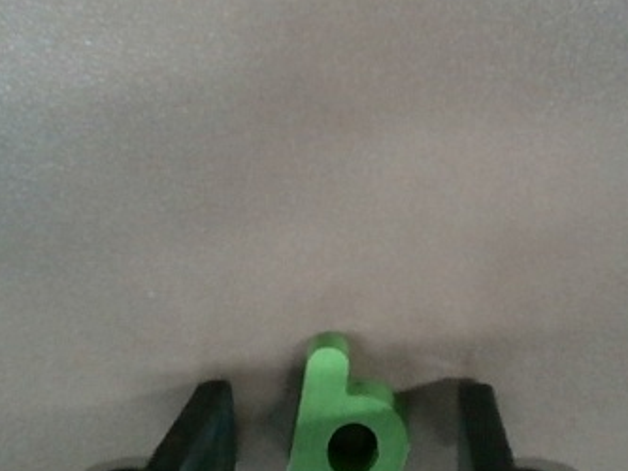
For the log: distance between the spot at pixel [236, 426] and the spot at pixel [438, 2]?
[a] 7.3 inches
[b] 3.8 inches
b

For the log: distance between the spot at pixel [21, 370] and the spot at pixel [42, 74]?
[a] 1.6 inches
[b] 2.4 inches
b

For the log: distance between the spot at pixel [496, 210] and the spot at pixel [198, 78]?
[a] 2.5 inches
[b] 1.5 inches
a

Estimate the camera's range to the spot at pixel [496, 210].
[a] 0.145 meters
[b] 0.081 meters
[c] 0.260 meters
a

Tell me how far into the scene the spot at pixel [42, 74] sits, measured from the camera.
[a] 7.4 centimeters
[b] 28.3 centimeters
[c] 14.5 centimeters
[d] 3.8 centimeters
c

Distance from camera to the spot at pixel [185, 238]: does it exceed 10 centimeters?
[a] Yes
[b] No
a

